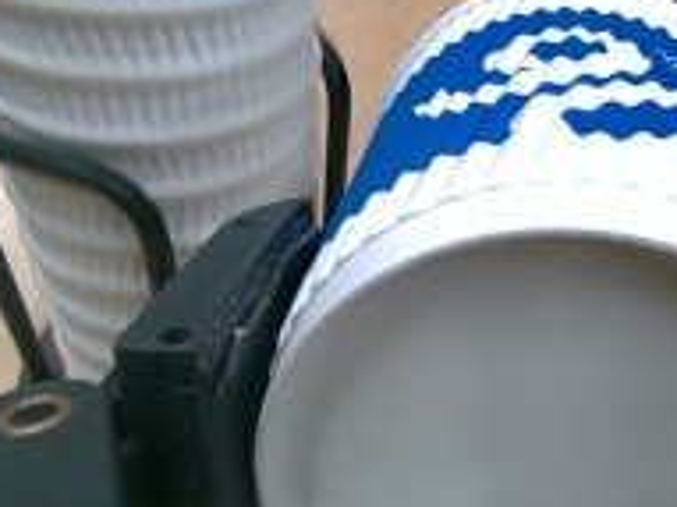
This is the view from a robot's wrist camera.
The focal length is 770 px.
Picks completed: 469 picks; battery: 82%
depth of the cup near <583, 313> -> 6.6 cm
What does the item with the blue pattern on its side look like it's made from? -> It looks like it's made of ridged paper or cardboard.
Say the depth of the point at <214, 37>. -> 15.8 cm
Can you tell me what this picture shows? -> A close-up of a black gripper beside a white ridged paper cup with a blue print, with another white textured cup-like object held by a dark wire frame behind it.
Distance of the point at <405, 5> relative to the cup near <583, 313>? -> 47.9 cm
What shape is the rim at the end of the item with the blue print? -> Round, like a circle
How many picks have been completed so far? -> So far, 469 picks have been completed.
